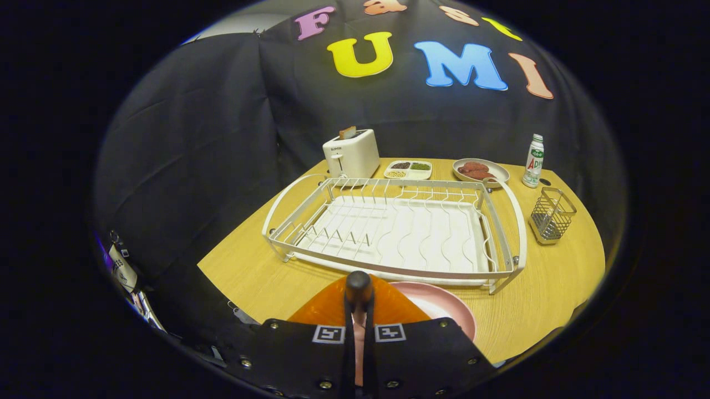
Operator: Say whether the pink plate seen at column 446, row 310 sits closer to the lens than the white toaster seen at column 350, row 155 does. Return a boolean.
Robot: True
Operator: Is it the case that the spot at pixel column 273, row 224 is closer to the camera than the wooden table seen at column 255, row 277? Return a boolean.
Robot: False
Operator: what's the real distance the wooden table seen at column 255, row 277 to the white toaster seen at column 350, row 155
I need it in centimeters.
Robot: 42.6 centimeters
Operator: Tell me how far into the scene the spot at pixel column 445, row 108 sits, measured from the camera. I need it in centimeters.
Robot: 56.8 centimeters or so.
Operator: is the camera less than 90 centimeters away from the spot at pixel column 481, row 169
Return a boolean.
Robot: True
